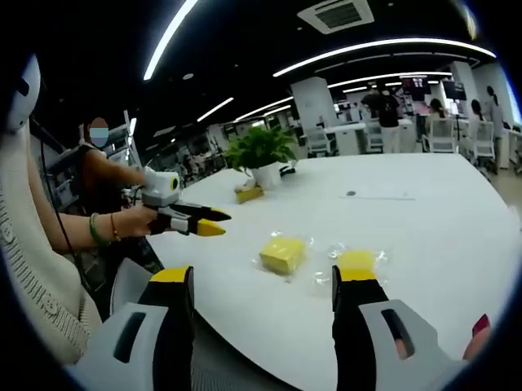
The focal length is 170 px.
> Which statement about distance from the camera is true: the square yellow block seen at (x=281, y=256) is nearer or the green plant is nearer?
the square yellow block is nearer
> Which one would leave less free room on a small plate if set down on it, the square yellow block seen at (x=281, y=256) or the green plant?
the green plant
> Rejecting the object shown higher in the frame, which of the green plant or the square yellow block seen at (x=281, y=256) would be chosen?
the square yellow block
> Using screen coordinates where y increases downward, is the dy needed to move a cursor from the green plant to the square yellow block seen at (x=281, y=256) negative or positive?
positive
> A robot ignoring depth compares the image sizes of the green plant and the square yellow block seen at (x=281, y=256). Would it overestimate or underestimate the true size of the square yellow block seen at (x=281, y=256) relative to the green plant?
overestimate
